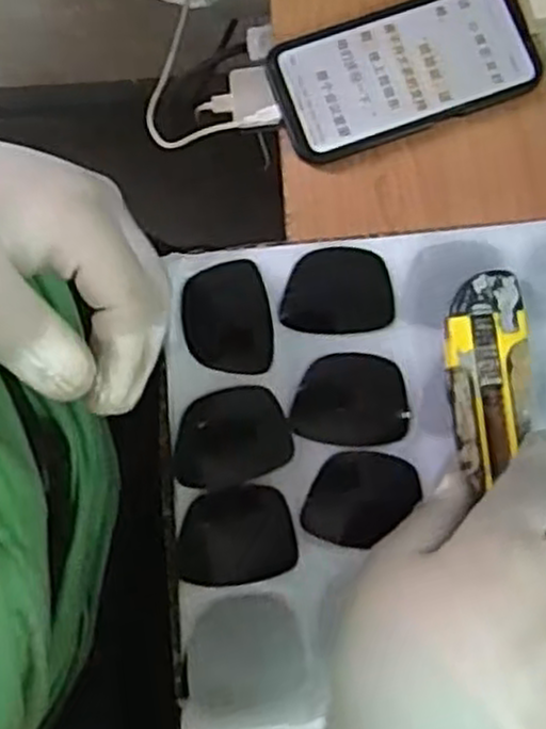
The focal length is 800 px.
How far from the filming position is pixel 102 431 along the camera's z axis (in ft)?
1.526

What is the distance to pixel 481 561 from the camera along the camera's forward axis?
303mm

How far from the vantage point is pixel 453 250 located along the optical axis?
39.4 centimetres

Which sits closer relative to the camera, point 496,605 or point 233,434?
point 496,605

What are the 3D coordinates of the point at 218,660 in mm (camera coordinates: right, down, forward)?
(-23, 129, 400)

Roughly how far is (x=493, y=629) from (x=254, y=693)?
0.145 m

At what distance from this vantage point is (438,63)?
1.532 ft

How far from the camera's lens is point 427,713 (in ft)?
0.965

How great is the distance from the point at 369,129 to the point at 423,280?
0.420ft

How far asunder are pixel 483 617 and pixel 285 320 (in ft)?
0.528

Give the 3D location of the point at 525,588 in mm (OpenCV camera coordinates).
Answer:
(89, 75, 296)

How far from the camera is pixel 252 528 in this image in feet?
1.475

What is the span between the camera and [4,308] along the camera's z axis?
0.922 feet

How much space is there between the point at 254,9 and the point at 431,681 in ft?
1.545

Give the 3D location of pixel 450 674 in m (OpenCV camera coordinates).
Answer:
(0.061, 0.101, 0.294)

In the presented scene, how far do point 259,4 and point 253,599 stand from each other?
41.4 centimetres

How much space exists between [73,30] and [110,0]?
3.39 inches

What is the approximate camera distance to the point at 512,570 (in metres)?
0.299

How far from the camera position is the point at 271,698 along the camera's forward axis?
397mm
